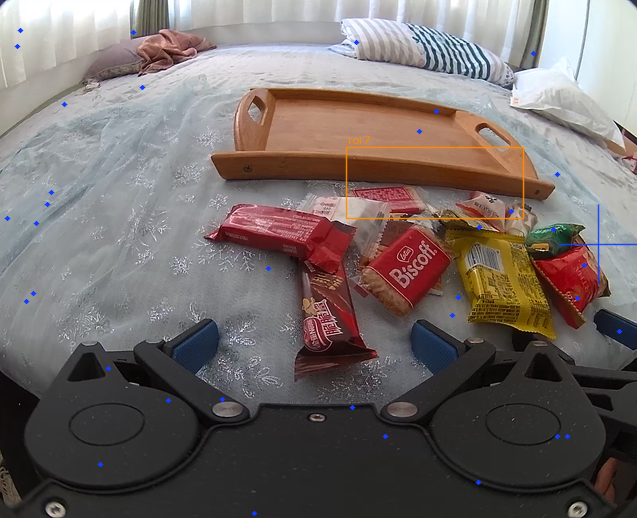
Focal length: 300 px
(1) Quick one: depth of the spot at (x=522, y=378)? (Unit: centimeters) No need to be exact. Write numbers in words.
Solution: Six centimetres.
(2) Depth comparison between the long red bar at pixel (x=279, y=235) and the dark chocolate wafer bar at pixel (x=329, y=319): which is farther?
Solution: The long red bar.
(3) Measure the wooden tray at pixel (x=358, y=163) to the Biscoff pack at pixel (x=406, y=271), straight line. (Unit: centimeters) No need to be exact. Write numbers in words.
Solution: Twelve centimetres.
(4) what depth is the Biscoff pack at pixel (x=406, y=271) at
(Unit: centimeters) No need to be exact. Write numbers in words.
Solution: Seventeen centimetres.
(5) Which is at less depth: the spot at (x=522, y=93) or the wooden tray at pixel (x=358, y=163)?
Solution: The wooden tray at pixel (x=358, y=163).
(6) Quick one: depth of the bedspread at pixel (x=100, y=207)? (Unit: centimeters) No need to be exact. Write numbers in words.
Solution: Twenty-one centimetres.
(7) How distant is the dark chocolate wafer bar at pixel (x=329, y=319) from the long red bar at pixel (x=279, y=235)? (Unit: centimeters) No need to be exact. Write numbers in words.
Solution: Six centimetres.
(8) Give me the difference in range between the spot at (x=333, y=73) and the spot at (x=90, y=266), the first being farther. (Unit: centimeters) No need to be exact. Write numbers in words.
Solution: Fifty-one centimetres.
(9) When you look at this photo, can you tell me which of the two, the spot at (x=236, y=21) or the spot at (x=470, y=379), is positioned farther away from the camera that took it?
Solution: The spot at (x=236, y=21).
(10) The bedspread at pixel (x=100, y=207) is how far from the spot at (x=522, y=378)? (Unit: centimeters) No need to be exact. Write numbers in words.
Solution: Thirty centimetres.
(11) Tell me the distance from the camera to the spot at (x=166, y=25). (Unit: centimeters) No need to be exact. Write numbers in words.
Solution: One hundred fourteen centimetres.
